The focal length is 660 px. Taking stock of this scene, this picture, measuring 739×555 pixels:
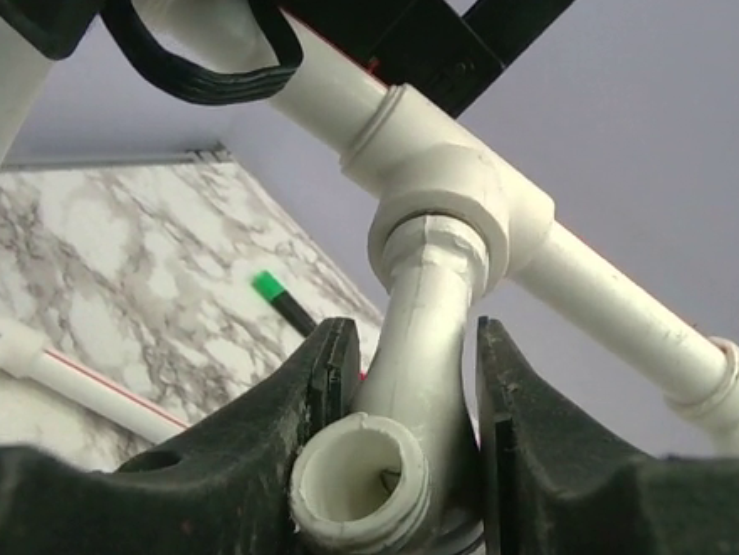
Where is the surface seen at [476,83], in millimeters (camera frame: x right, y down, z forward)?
(35, -64, 213)

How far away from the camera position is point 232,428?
0.294 feet

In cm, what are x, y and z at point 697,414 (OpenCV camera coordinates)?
(11.6, 4.9, 22.3)

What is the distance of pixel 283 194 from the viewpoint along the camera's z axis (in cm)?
93.2

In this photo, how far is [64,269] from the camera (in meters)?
0.609

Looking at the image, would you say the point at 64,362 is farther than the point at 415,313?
Yes

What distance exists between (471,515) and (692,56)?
2.176 feet

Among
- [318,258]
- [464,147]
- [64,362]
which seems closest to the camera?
[464,147]

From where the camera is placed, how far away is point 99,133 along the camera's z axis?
2.566 feet

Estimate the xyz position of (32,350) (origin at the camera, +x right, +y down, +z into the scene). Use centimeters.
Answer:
(-24.0, 5.2, 50.0)

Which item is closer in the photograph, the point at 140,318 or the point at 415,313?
the point at 415,313

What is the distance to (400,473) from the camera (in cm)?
9.4

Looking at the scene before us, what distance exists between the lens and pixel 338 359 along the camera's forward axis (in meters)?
0.118

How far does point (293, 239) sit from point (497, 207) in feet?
2.359

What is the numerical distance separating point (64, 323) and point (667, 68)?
0.619 m

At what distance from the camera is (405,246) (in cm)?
16.0

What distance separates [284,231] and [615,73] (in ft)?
1.482

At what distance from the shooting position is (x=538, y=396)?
95 mm

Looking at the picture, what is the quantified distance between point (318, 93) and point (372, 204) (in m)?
0.683

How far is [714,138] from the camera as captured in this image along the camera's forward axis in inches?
25.09

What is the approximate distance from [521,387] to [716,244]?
656 mm

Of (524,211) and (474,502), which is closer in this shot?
(474,502)

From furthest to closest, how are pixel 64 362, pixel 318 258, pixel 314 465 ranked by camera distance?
pixel 318 258 > pixel 64 362 > pixel 314 465
